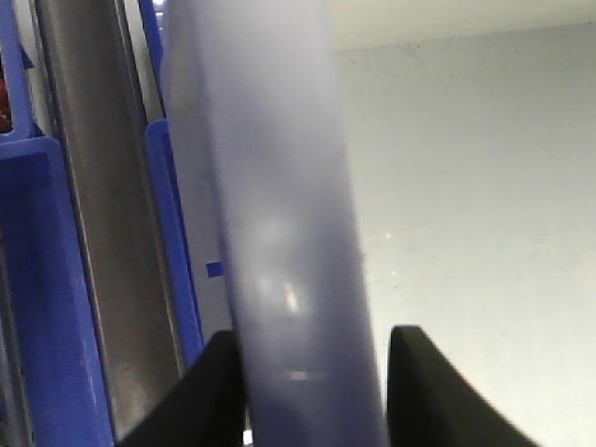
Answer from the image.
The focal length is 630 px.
**Question:** Could you estimate how far the spot at (290, 352) is from the camera, in mm? Just the number.
**Answer:** 85

**Question:** Could you estimate how far the spot at (163, 445) is from the camera, in mm? Just the number.
**Answer:** 81

**Question:** Could you estimate how far the spot at (422, 101) is from the camera, in mm? Just the number.
**Answer:** 295

**Question:** Could you estimate how far the spot at (587, 177) is from the camera, in mm? Just the number.
**Answer:** 311

**Question:** Could you estimate how far the spot at (536, 260) is from the camera, in mm? Just the number.
**Answer:** 303

**Question:** Could you estimate how far the spot at (410, 200) is from the camera, in mm? Just the number.
**Answer:** 292

**Question:** Is distance camera to the spot at (234, 214) smaller than 200 millimetres?
**Answer:** Yes.

